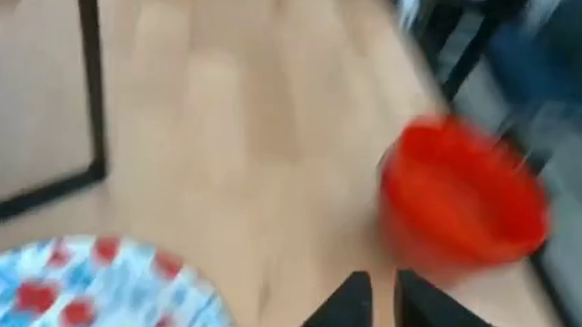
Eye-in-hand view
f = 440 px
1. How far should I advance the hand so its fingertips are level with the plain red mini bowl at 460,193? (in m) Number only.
0.24
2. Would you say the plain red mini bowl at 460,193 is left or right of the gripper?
right
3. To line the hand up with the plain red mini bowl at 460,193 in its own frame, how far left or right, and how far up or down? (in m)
right 0.09, then down 0.05
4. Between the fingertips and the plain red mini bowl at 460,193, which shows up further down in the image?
the fingertips
